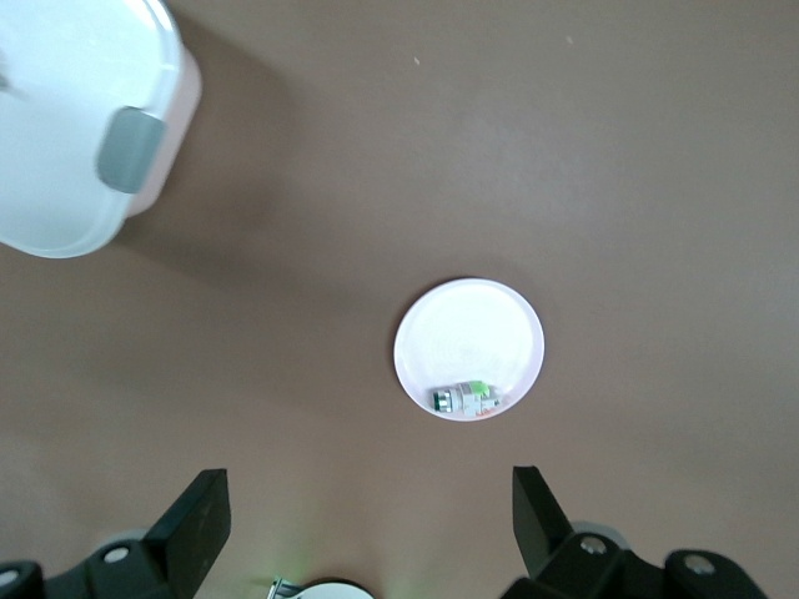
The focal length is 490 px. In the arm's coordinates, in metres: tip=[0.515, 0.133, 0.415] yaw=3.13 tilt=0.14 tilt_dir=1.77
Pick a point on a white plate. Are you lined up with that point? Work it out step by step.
White plate: at (470, 330)
Spot straight below the gripper: (378, 261)
Offset right in the image ≈ 0.111 m
Offset up in the image ≈ -0.087 m
Image right, in the arm's axes = (cos(yaw), sin(yaw)) = (cos(3.13), sin(3.13)) = (-1.000, 0.012)
Image up, in the arm's axes = (-sin(yaw), cos(yaw)) = (-0.012, -1.000)
Move = offset right · image right + offset up · image up = 0.111 · (-1.000, 0.012) + (-0.087) · (-0.012, -1.000) = (-0.110, 0.088) m
New position = tip + move = (0.515, 0.133) + (-0.110, 0.088) = (0.405, 0.221) m
Distance to move = √((-0.110)² + 0.088²) = 0.141 m
Lined up (within 0.02 m)? 0.141 ≥ 0.02, so no
